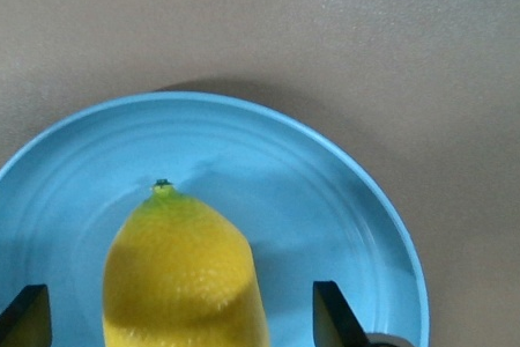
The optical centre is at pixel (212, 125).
Give the coordinates of the lemon relative to where the fingertips meet when the gripper is closed, in millimetres, camera axes x forward, y left, z up. -22, -2, -1
